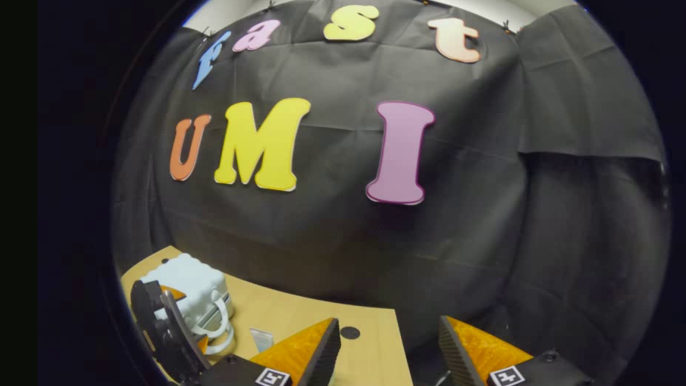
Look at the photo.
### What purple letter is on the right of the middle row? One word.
I

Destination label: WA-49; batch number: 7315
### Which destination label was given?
The destination label is WA-49.

### What is the distance between the camera and the point at (x=526, y=313)?
17.8 inches

### Please identify which of the point at (x=368, y=358) and the black cloth wall near (x=397, y=242) is nearest the camera.
the point at (x=368, y=358)

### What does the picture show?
A fisheye view past two orange-and-black gripper fingers shows a wooden table with a pale case on it, in front of black cloth with colorful letters spelling "Fast UMI".

### How far does the camera sit from the point at (x=498, y=182)?
23.7 inches

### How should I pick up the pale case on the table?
Grip it by its handle and lift it slowly, keeping it level.

